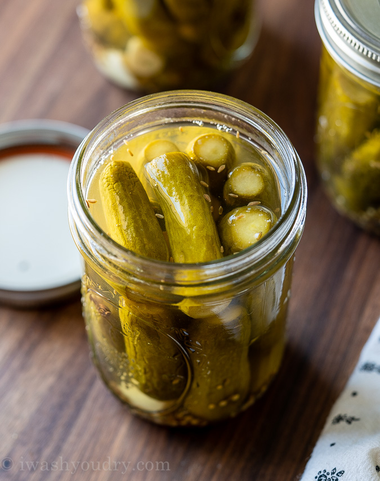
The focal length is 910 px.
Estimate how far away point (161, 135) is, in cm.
37.3
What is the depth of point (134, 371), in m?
0.370
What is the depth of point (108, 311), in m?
0.356
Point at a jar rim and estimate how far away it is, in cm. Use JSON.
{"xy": [211, 267], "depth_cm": 31.2}
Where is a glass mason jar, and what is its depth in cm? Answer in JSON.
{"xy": [188, 304], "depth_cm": 32.7}
